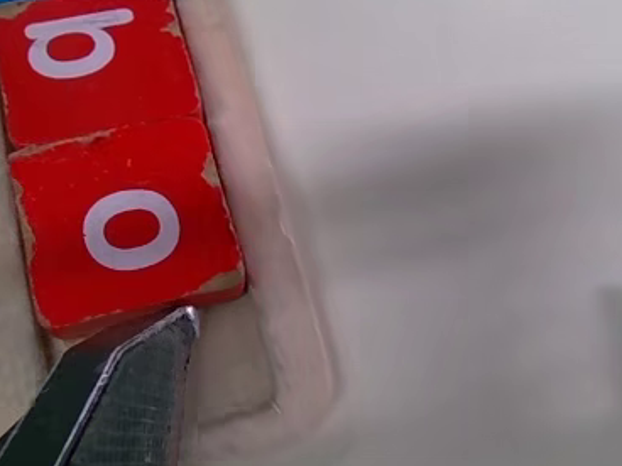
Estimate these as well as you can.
estimated depth of the surface at (288, 259):
11.5 centimetres.
real distance the surface at (518, 267) to the surface at (438, 250):
1.5 centimetres.
farther target (the surface at (518, 267), the surface at (435, 9)):
The surface at (435, 9).
distance from camera to the surface at (332, 426):
10.8 centimetres.
